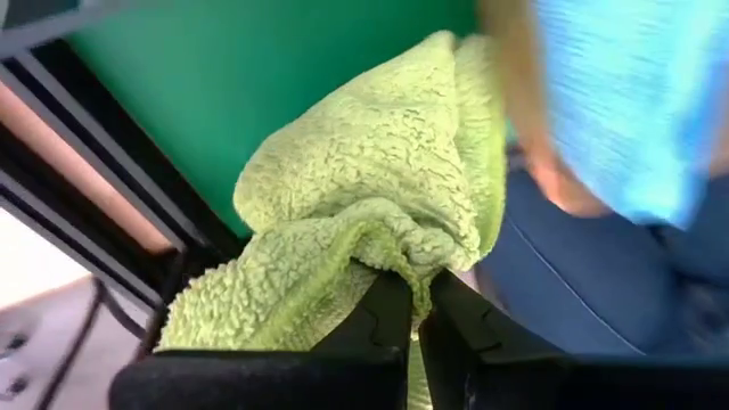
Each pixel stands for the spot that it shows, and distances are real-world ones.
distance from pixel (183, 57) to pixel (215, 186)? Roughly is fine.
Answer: 70 mm.
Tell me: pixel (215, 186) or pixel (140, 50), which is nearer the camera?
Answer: Pixel (140, 50).
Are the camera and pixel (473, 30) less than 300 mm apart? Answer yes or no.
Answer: Yes.
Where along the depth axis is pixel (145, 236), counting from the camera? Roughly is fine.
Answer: 213 mm.
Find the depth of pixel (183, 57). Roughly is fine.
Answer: 162 mm.
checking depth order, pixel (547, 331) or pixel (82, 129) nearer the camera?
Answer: Pixel (82, 129).
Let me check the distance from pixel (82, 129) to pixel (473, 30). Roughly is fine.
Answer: 180 mm.
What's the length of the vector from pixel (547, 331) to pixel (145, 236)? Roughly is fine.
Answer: 524 mm.
